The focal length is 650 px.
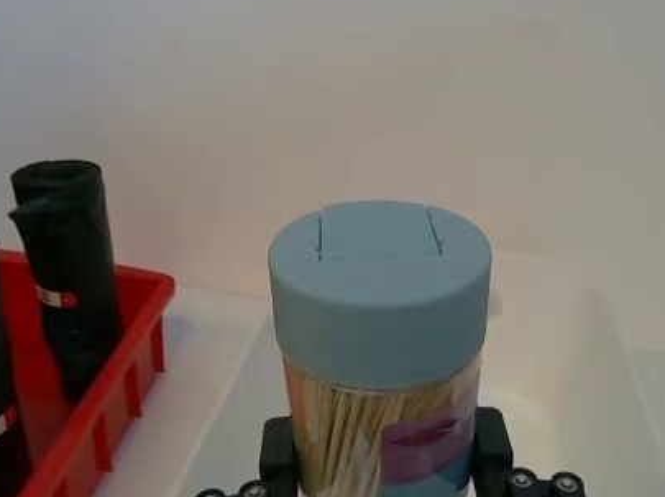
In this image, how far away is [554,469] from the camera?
403mm

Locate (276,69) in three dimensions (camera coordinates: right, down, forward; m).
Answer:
(-0.041, -0.133, 0.479)

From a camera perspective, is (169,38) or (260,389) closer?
(260,389)

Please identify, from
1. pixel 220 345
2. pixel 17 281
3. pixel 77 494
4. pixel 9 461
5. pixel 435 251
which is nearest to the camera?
pixel 435 251

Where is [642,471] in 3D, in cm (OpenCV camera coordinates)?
(14.2, 10.2, 28.9)

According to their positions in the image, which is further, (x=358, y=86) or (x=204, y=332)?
(x=204, y=332)

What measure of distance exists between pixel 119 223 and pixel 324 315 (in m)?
0.476

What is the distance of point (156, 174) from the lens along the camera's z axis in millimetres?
534

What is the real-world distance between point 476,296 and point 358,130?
0.379m

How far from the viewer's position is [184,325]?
532 mm

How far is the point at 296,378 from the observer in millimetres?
138

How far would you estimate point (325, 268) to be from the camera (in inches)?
5.09

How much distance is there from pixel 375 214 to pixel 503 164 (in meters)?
0.369

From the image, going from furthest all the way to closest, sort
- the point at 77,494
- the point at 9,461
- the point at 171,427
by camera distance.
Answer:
the point at 171,427 → the point at 77,494 → the point at 9,461

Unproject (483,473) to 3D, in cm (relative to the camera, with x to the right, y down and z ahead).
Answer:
(3.4, 5.0, 14.4)

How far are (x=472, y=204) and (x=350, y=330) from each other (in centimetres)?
40.5

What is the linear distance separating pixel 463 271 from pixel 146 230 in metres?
0.472

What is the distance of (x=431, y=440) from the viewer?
0.136m

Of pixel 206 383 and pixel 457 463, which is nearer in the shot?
pixel 457 463

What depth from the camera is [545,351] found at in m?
0.446

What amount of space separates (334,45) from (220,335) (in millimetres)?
242

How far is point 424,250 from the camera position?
13.4cm

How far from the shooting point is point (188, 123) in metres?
0.509
